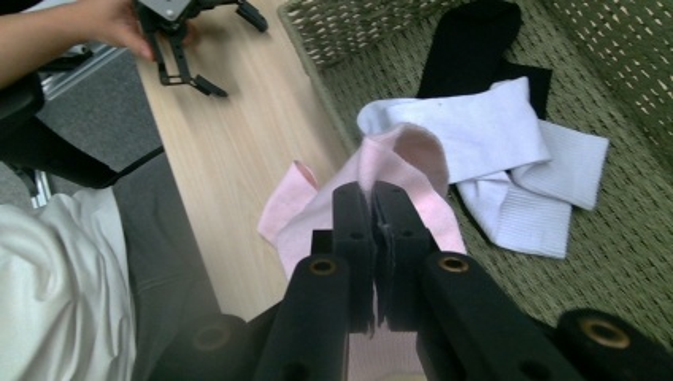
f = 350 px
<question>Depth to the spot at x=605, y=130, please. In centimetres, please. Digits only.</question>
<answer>31.9</answer>
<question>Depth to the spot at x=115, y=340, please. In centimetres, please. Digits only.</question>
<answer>41.2</answer>
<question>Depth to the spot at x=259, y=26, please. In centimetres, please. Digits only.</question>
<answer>40.1</answer>
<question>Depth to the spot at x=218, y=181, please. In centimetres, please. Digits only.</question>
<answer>39.6</answer>
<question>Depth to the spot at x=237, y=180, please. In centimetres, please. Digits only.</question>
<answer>39.1</answer>
